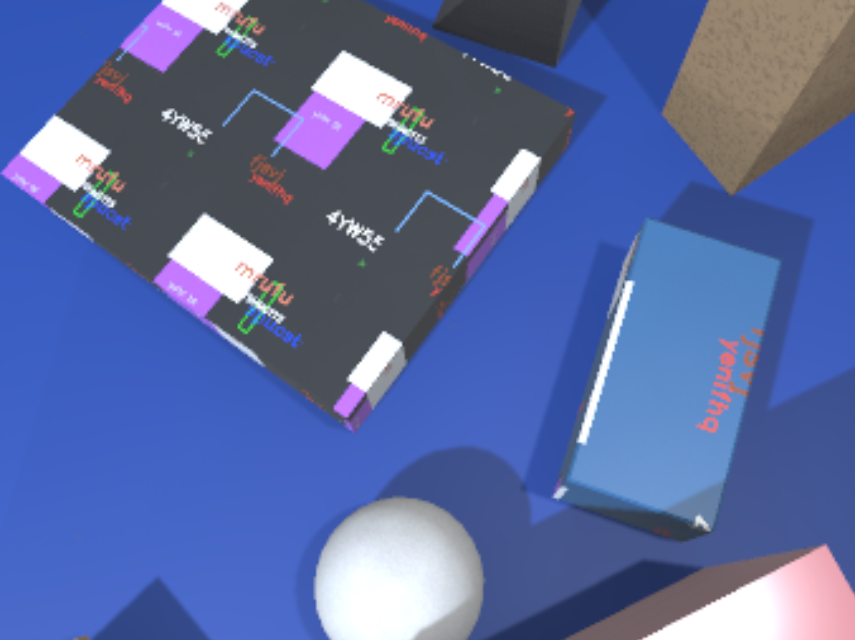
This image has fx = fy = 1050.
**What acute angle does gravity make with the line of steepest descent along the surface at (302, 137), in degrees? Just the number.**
80

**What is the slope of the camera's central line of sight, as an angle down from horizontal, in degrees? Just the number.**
75

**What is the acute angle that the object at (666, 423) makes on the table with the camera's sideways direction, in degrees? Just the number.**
70

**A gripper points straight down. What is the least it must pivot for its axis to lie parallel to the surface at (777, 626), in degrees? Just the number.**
90

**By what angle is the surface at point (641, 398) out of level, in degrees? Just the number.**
0

